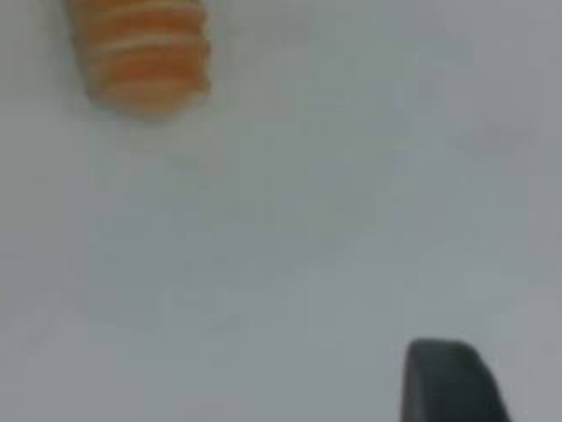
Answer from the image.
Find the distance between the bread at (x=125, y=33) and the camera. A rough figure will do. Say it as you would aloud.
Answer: Eighteen inches
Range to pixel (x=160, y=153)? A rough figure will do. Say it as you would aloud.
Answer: Nineteen inches
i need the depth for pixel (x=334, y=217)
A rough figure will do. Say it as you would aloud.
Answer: Nineteen inches
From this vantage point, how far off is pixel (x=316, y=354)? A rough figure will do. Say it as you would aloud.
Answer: Eighteen inches
